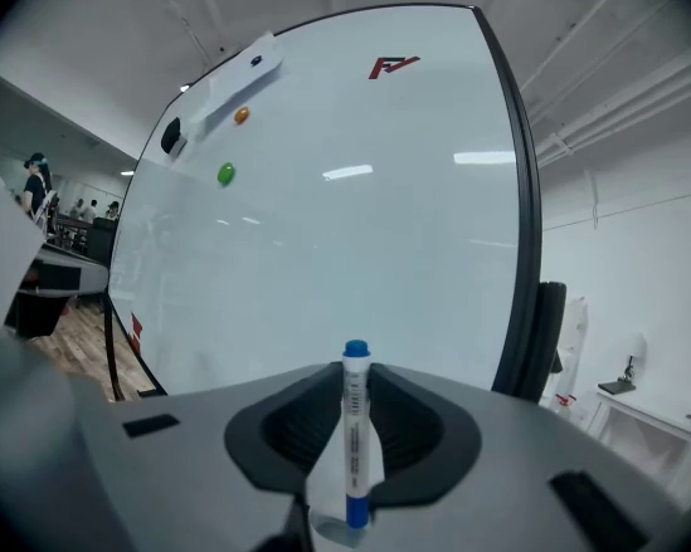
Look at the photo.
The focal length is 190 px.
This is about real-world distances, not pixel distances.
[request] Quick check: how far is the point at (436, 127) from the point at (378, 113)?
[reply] about 6.2 cm
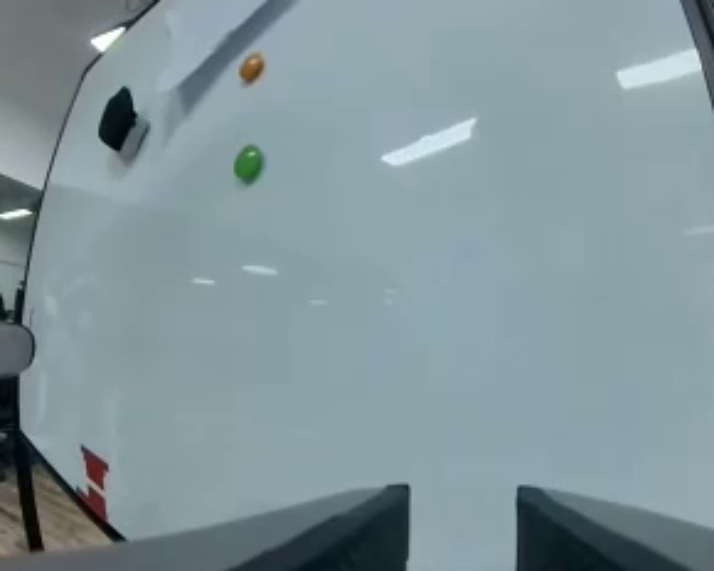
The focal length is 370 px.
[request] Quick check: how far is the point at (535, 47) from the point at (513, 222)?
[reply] about 12.1 cm
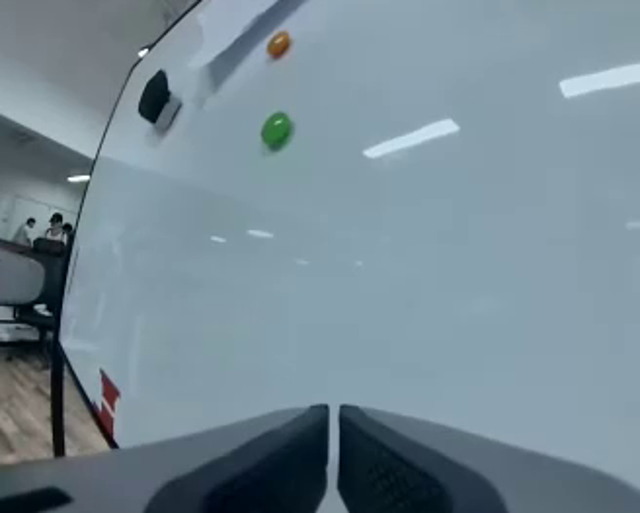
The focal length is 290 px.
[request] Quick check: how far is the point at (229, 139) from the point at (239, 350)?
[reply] about 20.5 cm
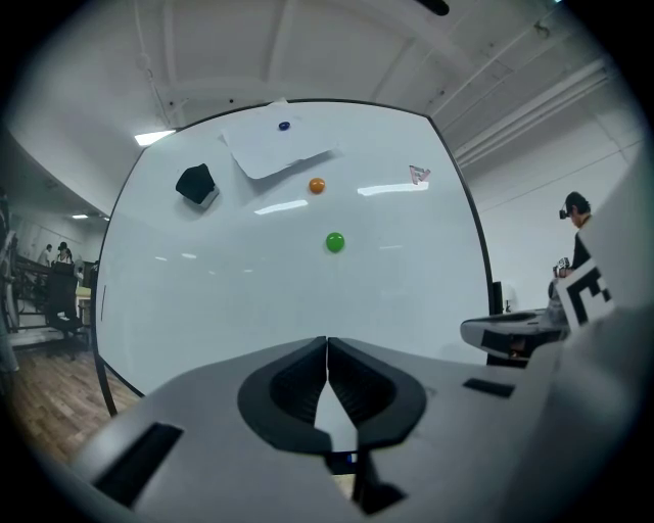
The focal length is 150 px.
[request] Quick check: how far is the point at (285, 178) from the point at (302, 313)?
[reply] about 25.6 cm
